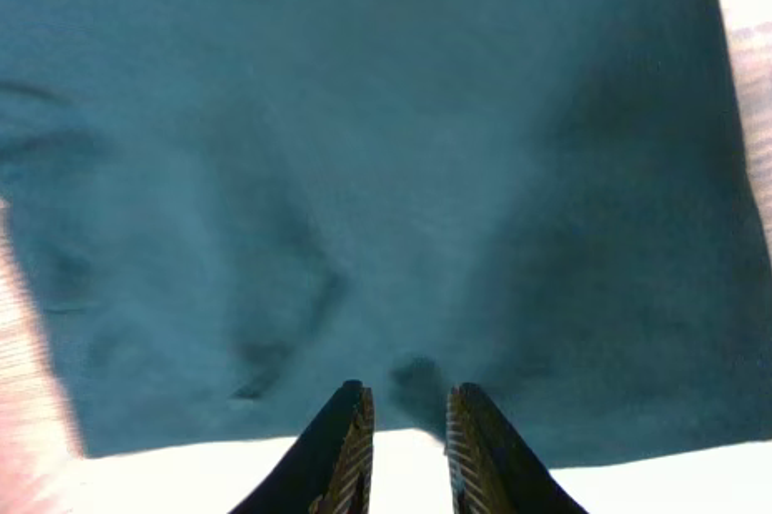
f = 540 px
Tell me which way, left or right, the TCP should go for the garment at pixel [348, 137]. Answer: left
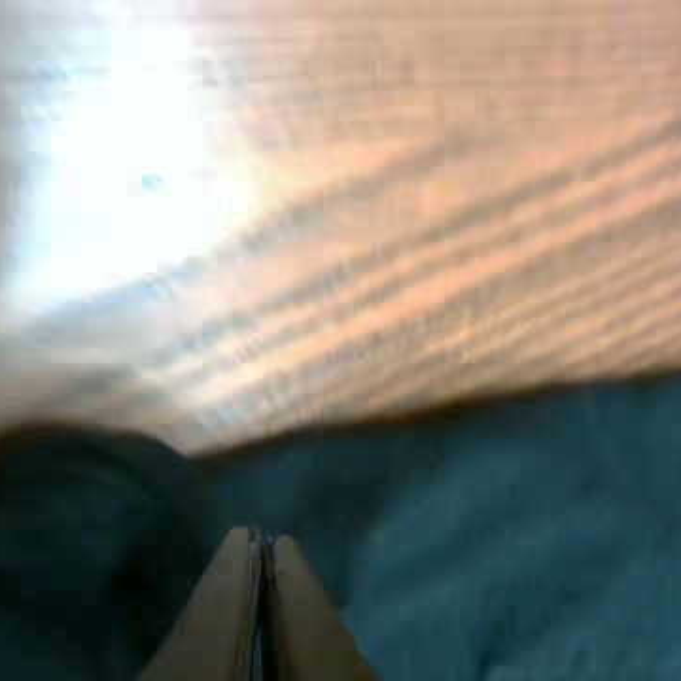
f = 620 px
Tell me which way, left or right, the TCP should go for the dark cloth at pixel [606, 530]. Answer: right
